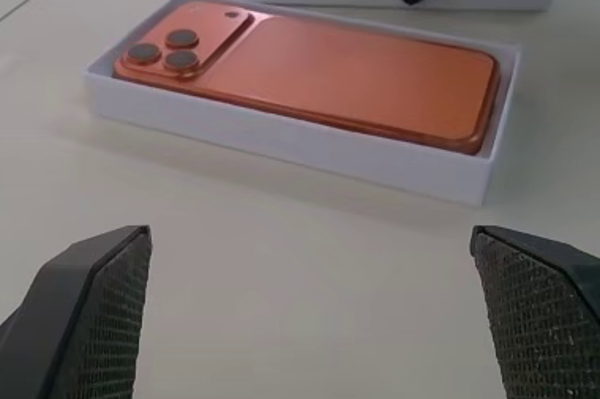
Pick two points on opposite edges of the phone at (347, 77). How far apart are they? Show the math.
True size ≈ 15.9 cm
Edges: (142, 36), (492, 106)
Size in pixels = √((492 − 142)² + (106 − 36)²) = 357 px
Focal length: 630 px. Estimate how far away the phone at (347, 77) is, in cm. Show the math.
Distance from the camera = focal length × true size / size in pixels = 630 × 15.9 / 357 = 28.1 cm
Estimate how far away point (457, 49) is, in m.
0.279
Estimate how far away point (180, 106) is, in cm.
26.5
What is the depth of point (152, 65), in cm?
27.6
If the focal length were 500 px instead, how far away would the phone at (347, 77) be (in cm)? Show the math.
Distance from the camera = focal length × true size / size in pixels = 500 × 15.9 / 357 = 22.3 cm
